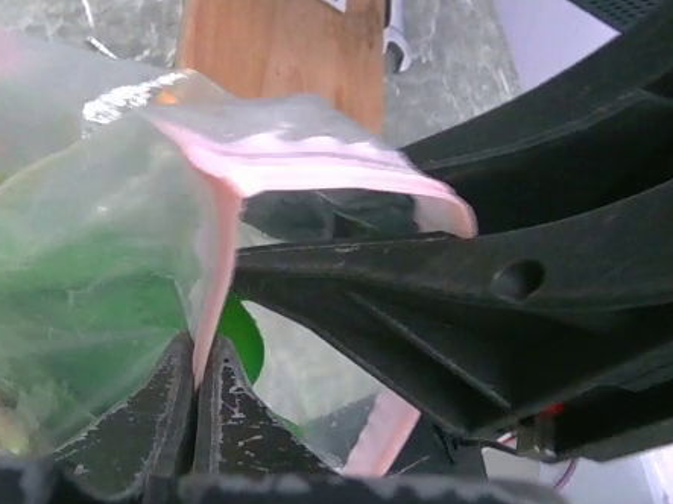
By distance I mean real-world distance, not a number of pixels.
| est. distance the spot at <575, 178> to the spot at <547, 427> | 0.060 m |
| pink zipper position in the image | <306, 164> |
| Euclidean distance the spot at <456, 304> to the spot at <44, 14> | 0.414 m |
